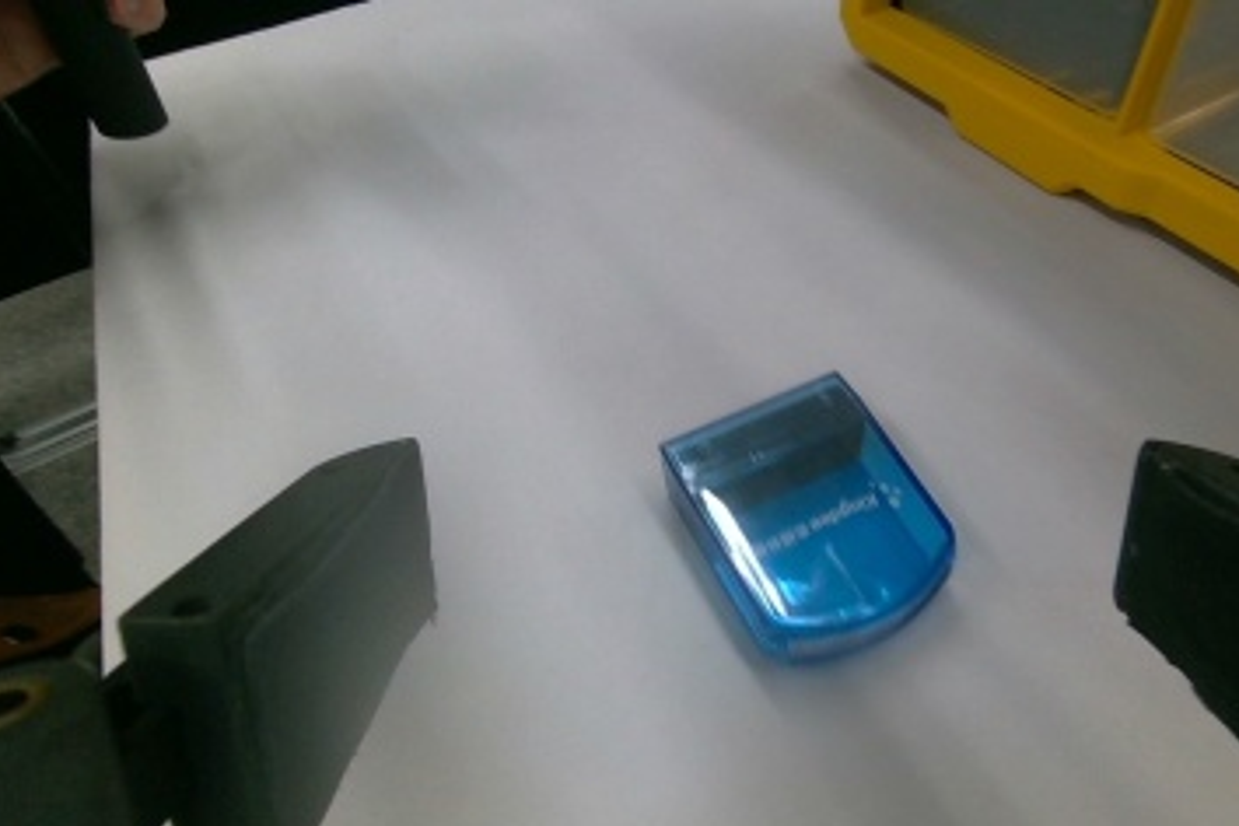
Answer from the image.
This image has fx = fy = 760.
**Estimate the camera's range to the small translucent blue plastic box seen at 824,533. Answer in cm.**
16.8 cm

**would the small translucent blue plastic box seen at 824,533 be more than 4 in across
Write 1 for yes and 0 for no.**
0

